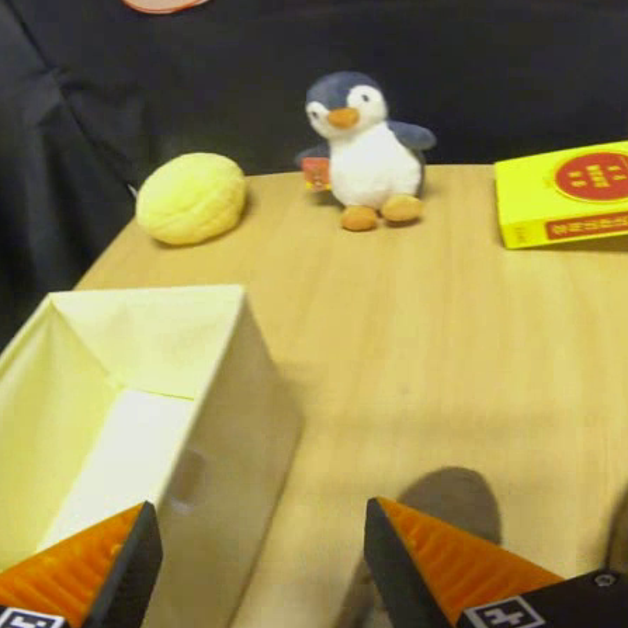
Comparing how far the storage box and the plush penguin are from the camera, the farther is the plush penguin.
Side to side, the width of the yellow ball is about 0.152 m.
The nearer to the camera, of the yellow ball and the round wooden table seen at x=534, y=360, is the round wooden table.
